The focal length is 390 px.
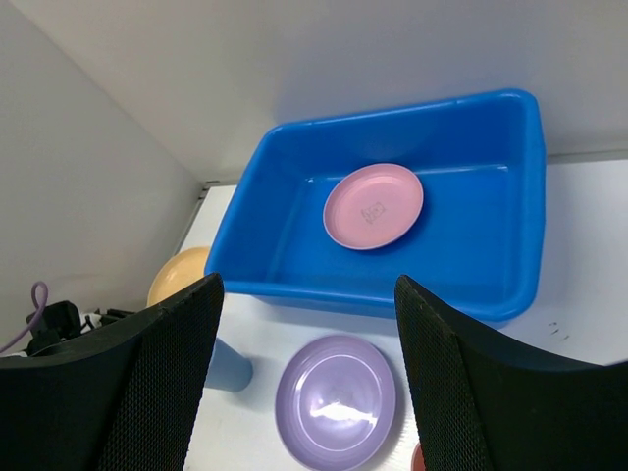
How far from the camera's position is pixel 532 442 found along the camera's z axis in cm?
5.6

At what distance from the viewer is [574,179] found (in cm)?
62.4

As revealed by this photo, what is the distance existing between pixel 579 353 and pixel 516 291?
6.38 inches

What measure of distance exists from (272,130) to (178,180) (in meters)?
0.371

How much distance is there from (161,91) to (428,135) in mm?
562

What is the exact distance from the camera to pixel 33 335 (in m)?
0.659

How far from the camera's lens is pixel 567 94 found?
1.903ft

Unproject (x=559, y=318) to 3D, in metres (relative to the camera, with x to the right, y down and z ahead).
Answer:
(0.327, 0.118, 0.527)

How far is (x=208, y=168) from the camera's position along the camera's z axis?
3.368ft

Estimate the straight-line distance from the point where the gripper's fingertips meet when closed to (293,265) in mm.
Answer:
629

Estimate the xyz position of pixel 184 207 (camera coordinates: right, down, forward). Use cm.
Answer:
(-37.6, -6.9, 105.0)

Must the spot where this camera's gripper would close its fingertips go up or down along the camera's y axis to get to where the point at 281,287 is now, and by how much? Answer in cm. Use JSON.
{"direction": "down", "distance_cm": 6.2}

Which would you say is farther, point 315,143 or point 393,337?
point 315,143

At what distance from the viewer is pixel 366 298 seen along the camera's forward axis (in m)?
0.499

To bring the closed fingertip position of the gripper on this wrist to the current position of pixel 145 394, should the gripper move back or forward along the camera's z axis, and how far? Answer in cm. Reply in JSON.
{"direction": "back", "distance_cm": 6.4}

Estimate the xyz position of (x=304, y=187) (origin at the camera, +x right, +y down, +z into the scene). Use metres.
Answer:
(-0.041, -0.101, 0.874)

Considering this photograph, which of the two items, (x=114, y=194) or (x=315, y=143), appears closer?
(x=315, y=143)

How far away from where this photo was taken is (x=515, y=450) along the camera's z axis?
0.198ft

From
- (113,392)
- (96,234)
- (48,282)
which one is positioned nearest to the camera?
(113,392)

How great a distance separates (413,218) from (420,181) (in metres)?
0.106

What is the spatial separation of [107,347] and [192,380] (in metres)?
0.042

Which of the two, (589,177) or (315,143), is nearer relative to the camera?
(589,177)

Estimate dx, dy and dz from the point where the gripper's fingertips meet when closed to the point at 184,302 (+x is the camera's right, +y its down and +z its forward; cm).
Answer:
(-3.4, 0.1, -3.9)

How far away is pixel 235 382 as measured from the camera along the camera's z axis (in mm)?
648

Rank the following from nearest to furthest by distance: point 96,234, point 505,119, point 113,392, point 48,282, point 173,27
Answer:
point 113,392, point 505,119, point 173,27, point 48,282, point 96,234

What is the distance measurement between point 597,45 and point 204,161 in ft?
2.750

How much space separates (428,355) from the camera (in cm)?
10.1
